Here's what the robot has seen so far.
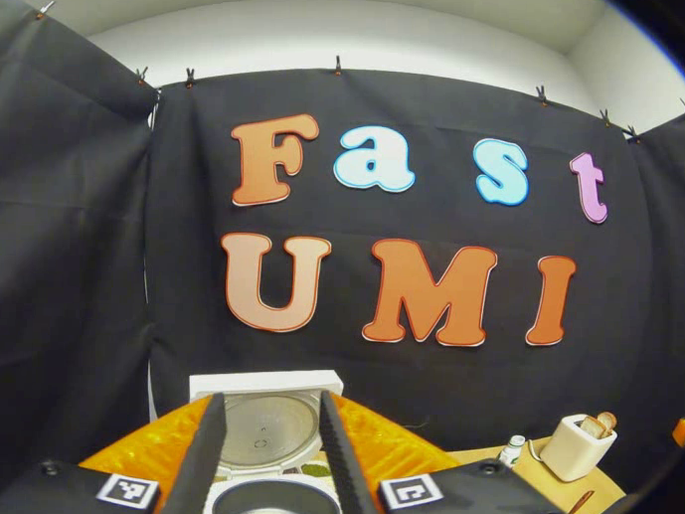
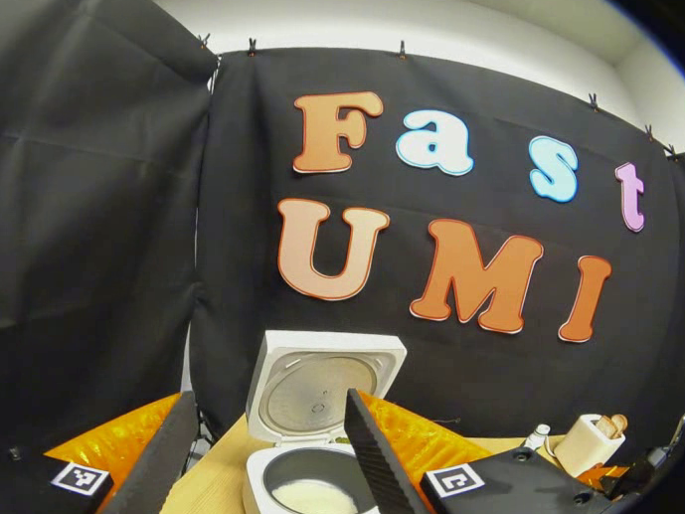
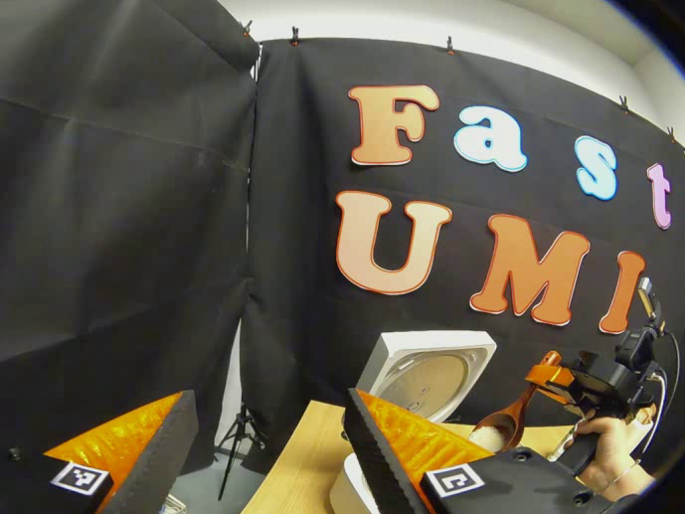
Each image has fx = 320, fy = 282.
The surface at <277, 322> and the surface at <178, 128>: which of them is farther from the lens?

The surface at <277, 322>

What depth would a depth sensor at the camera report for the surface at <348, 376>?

Approximately 107.7 cm

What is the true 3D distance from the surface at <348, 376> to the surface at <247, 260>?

Approximately 61.5 cm

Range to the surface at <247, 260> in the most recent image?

Approximately 114.9 cm

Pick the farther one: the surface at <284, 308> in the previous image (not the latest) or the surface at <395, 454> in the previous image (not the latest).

The surface at <284, 308> in the previous image (not the latest)

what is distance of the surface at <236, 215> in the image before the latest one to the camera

Approximately 111.3 cm

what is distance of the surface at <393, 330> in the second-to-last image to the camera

Approximately 95.9 cm

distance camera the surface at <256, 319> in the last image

Approximately 115.6 cm

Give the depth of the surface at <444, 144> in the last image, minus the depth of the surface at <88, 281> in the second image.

39.3 cm

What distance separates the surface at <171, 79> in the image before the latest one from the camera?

Approximately 82.3 cm

